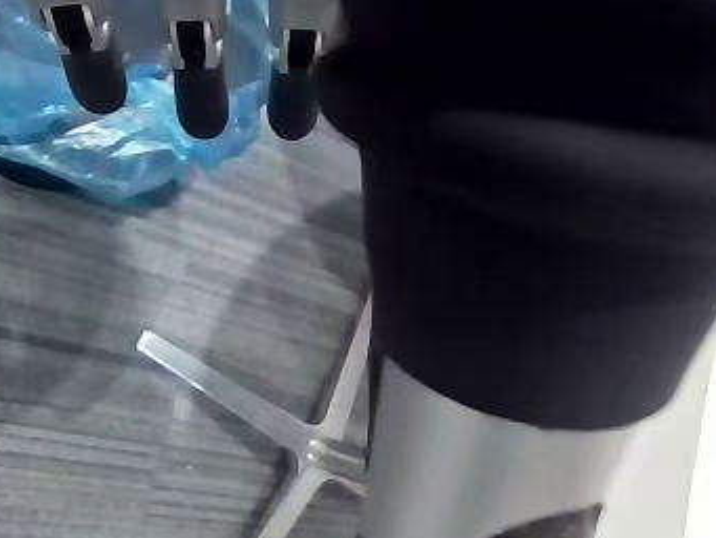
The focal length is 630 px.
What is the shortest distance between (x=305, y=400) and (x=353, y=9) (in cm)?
68.4

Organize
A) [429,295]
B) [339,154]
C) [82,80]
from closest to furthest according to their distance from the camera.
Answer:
[429,295], [82,80], [339,154]

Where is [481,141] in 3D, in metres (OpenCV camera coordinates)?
(0.011, -0.011, 0.055)

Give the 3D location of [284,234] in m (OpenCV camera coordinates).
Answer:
(-0.084, -0.039, 0.701)

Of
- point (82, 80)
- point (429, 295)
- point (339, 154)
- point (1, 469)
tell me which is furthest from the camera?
point (339, 154)

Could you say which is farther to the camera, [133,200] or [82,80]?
[133,200]

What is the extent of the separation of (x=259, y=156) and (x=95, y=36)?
55.0 centimetres

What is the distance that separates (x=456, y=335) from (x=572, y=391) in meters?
0.013

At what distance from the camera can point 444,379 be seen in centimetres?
7.1

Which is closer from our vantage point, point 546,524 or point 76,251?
point 546,524

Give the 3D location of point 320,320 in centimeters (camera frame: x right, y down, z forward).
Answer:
(-4.6, 5.8, 73.1)

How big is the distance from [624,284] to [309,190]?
672mm

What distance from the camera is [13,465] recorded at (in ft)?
1.782

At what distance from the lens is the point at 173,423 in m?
0.627

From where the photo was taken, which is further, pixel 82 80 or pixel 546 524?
pixel 82 80

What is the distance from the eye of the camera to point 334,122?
6.7cm

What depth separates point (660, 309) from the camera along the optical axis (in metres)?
0.063

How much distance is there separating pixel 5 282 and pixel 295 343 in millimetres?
301

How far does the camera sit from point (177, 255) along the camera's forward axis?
0.626 meters

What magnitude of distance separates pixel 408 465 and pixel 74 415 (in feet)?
1.865

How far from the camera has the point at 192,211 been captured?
63.5cm

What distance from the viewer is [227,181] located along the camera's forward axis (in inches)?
25.94

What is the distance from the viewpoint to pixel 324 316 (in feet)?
2.405
